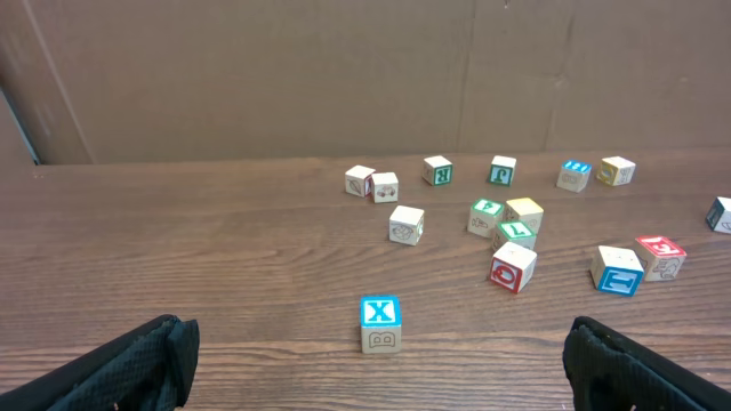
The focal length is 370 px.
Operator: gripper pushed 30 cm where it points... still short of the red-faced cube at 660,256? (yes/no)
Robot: No.
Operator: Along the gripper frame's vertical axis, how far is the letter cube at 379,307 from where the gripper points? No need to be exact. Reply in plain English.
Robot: The up/down offset of the letter cube at 379,307 from the tool axis, in the end effector's frame, is 12 cm down.
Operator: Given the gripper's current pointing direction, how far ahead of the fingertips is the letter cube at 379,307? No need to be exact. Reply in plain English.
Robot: Approx. 15 cm.
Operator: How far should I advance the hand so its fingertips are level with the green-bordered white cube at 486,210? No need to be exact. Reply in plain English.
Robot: 29 cm.
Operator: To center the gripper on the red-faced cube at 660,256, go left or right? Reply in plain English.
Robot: right
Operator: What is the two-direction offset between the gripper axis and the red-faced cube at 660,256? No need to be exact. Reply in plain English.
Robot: The alignment correction needed for the red-faced cube at 660,256 in the end effector's frame is 26 cm to the right and 11 cm down.
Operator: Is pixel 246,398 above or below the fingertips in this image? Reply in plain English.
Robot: Pixel 246,398 appears below the fingertips in the image.
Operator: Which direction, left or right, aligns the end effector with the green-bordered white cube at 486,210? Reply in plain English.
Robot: Right, as far as I can tell.
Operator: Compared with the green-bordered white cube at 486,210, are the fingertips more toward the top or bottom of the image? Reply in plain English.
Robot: The fingertips are closer to the bottom edge than the green-bordered white cube at 486,210.
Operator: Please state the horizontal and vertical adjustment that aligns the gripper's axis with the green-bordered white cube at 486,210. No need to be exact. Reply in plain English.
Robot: Go 13 cm to the right and 11 cm down.
